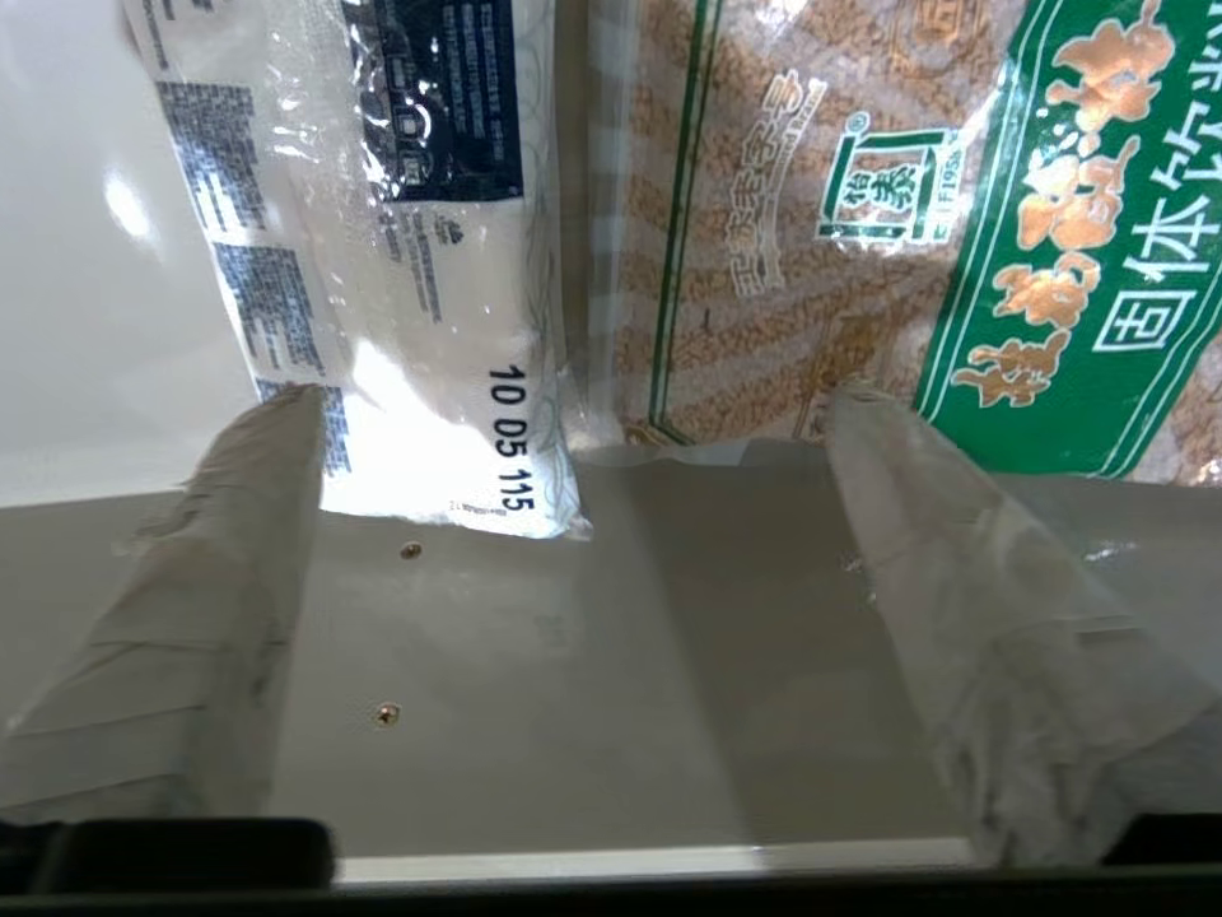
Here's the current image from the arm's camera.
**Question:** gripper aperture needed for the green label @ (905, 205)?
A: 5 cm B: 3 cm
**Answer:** B

